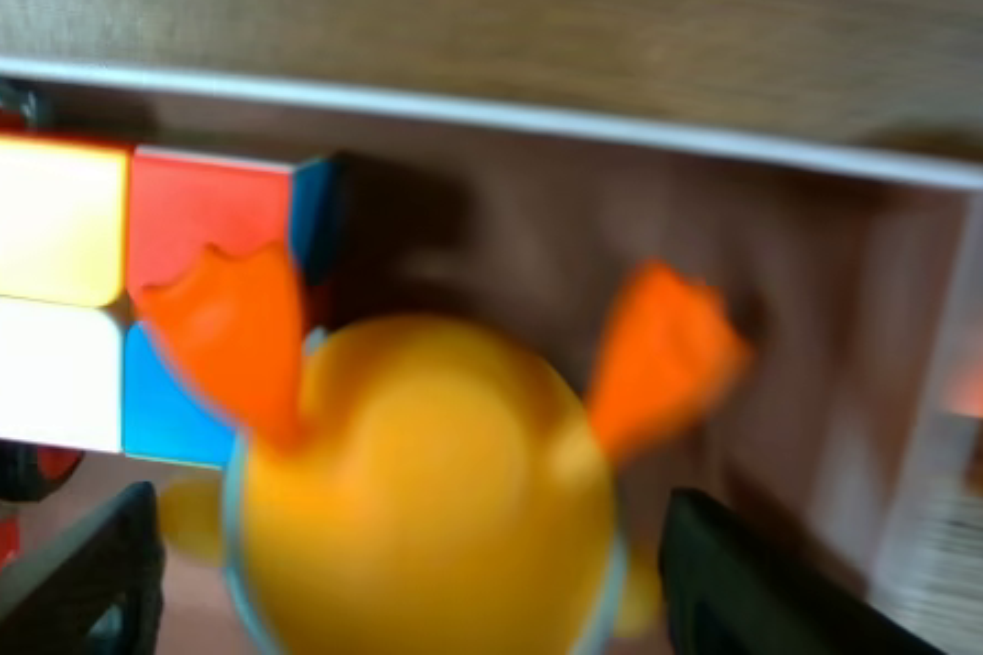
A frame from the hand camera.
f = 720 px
Question: To place the small colour cube at pixel (45, 183) at the yellow toy, would a person move it down or up in the picture?
[A] up [B] down
Answer: B

Question: Which side of the small colour cube at pixel (45, 183) is the yellow toy on in the image, left or right?
[A] right [B] left
Answer: A

Question: With a forward move of 2 inches, do the fingertips end up beyond where they'd be level with the small colour cube at pixel (45, 183)?
[A] No [B] Yes
Answer: B

